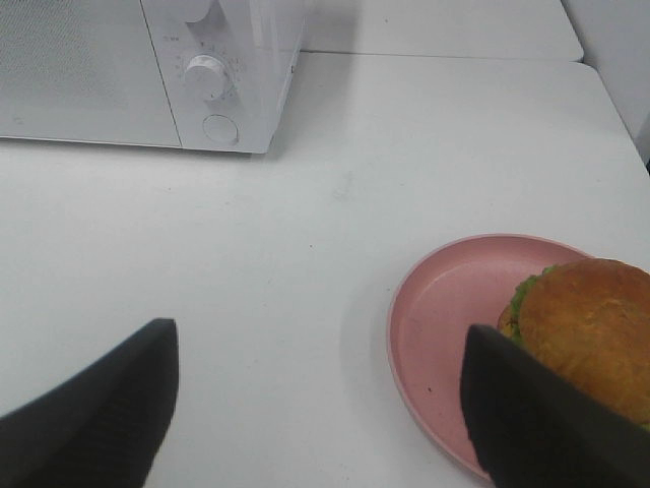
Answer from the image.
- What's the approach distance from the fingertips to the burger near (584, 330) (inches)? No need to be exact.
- Around 6 in to go.
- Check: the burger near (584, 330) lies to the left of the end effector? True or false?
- false
